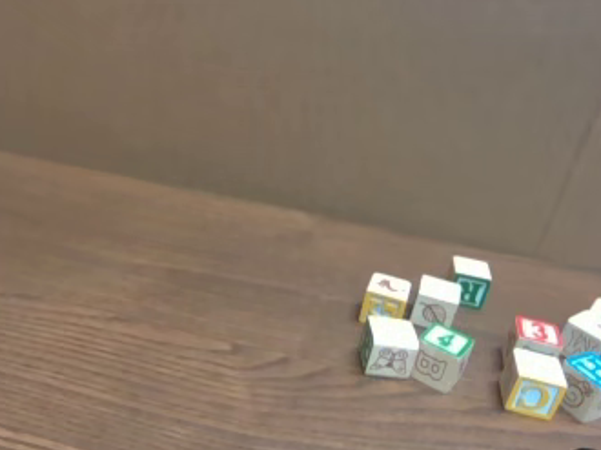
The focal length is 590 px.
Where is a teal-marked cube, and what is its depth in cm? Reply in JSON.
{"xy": [470, 270], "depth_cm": 48.5}
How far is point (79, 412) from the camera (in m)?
0.337
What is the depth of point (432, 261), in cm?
56.4
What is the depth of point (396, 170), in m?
0.607
